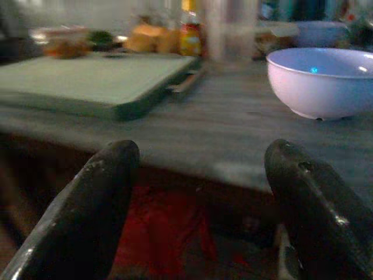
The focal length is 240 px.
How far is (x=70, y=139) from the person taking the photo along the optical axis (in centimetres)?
25.9

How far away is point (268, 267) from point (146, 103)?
0.780 meters

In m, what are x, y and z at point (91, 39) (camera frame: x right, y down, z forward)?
(-0.260, -0.269, 0.617)

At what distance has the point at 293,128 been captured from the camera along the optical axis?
0.259 meters

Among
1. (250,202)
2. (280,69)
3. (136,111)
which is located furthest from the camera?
(136,111)

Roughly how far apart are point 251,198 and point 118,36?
63.1cm

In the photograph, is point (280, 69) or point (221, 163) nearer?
point (221, 163)

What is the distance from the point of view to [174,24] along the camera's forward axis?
0.531m

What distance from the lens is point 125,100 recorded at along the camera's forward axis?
0.286 meters

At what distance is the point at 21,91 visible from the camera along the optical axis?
32.4cm

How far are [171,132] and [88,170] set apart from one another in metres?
0.192

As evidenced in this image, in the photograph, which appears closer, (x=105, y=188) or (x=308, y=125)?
(x=105, y=188)

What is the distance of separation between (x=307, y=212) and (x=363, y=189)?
0.153 metres

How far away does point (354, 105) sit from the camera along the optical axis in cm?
23.1

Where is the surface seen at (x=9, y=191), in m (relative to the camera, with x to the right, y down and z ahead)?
(-0.377, 0.104, 0.486)

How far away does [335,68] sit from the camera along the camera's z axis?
0.308 m

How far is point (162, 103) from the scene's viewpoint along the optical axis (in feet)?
1.077

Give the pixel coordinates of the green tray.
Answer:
[98, 82]
